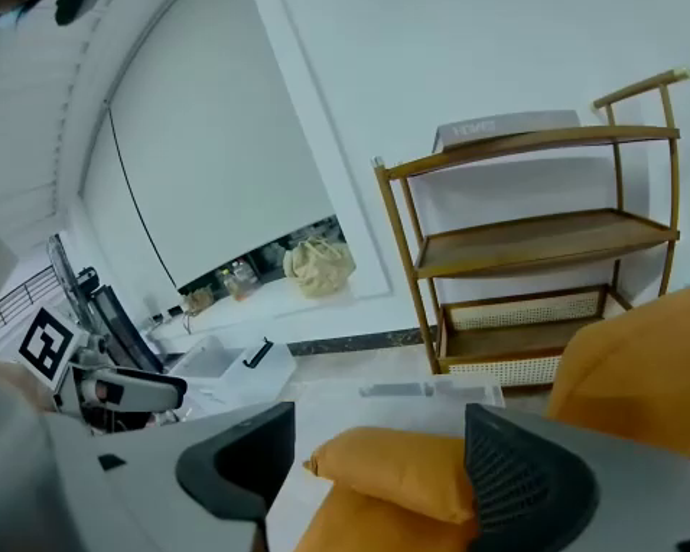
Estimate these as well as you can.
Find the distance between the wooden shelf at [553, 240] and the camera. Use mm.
Somewhere near 385 mm.
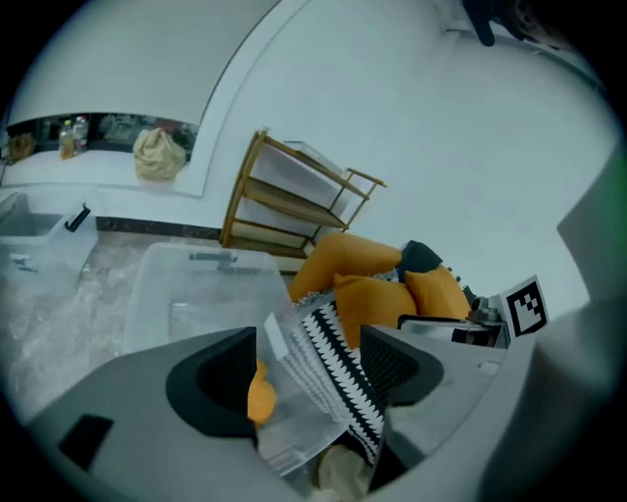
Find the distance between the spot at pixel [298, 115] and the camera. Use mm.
Somewhere near 631 mm.
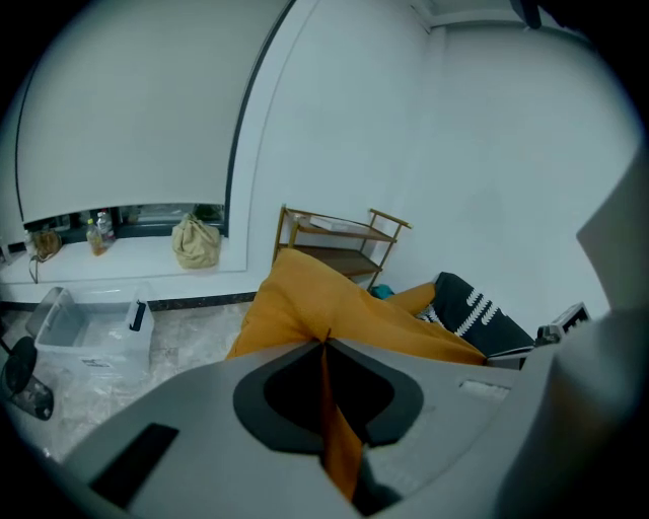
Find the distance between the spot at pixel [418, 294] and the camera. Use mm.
Somewhere near 677 mm.
